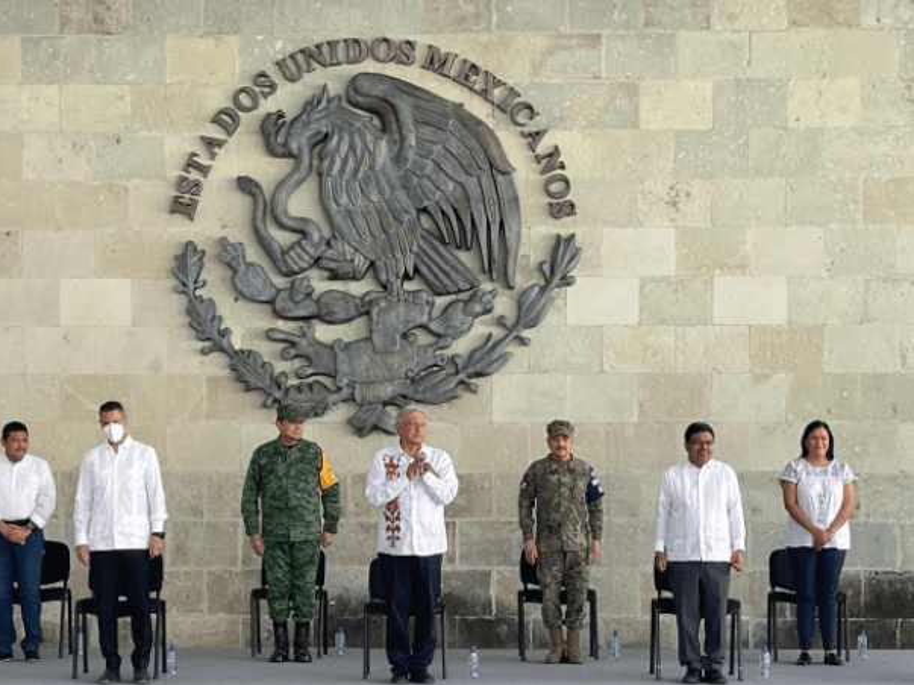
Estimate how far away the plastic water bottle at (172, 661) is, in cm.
1762.4
